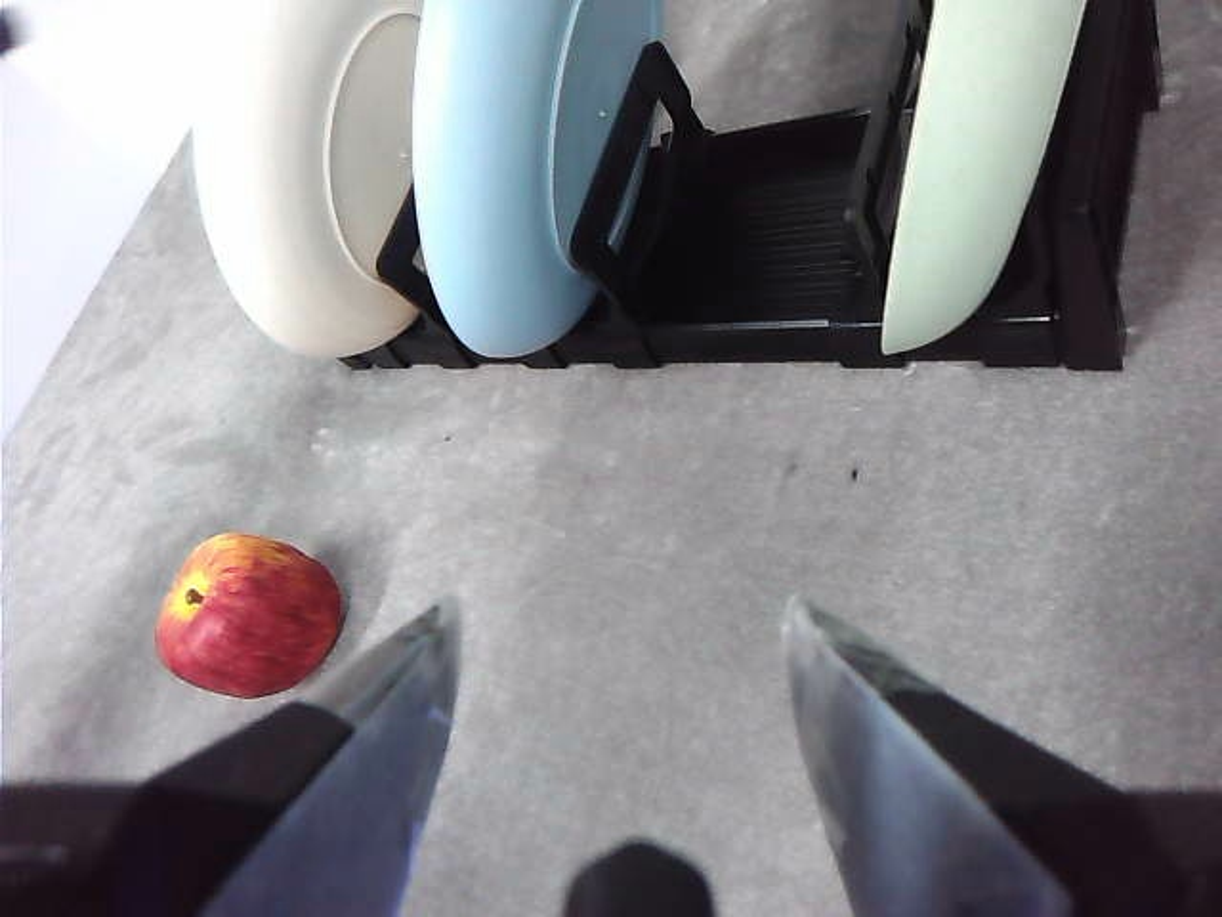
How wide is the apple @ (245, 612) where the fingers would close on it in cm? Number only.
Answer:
7
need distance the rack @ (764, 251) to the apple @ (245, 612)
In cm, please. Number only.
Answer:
27
